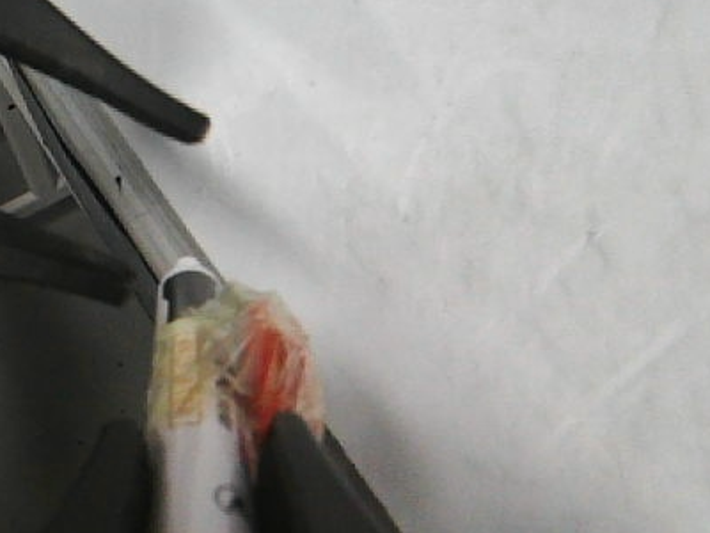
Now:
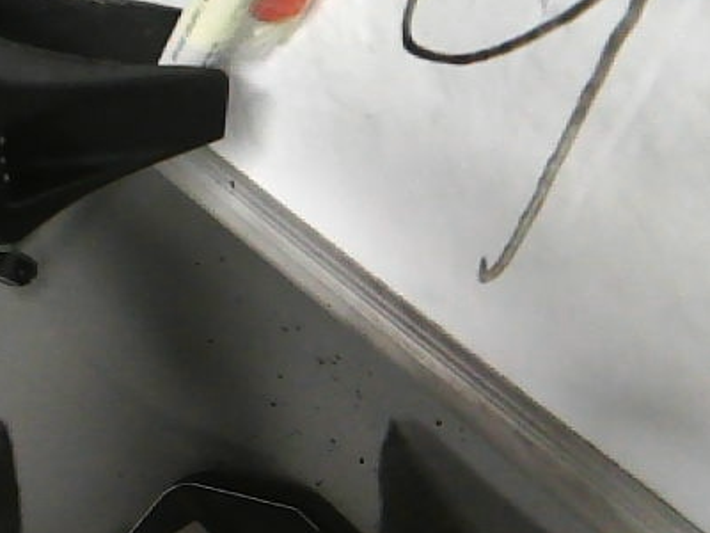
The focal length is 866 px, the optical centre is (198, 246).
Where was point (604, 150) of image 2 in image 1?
[607, 392]
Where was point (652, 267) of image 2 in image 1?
[619, 520]
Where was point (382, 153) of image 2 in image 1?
[384, 321]
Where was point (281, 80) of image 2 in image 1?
[306, 219]
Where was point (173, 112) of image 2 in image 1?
moved
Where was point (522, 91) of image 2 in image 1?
[545, 310]
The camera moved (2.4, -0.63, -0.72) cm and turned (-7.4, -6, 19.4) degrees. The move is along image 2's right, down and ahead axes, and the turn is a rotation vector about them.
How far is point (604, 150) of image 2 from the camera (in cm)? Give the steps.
Same point in image 1: (607, 392)
Lens distortion: small
With the camera's turn undone = (607, 392) rotated by (7.4, 6, -19.4) degrees = (729, 119)
Disparity in x = 729 - 604 = 125 px
Pixels from centre = 729 - 198 = 531 px
Depth = (focal length * move right - pixels from centre * move ahead) / disparity = (866 * 2.4 - 531 * (-0.72)) / 125 = (2078.4 - (-382.32)) / 125 = 2460.72 / 125 = 19.7 cm
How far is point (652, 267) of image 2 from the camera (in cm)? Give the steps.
Same point in image 1: (619, 520)
Lens distortion: small
With the camera's turn undone = (619, 520) rotated by (7.4, 6, -19.4) degrees = (778, 241)
Disparity in x = 778 - 652 = 126 px
Pixels from centre = 778 - 198 = 580 px
Depth = (focal length * move right - pixels from centre * move ahead) / disparity = (866 * 2.4 - 580 * (-0.72)) / 126 = (2078.4 - (-417.6)) / 126 = 2496 / 126 = 19.8 cm
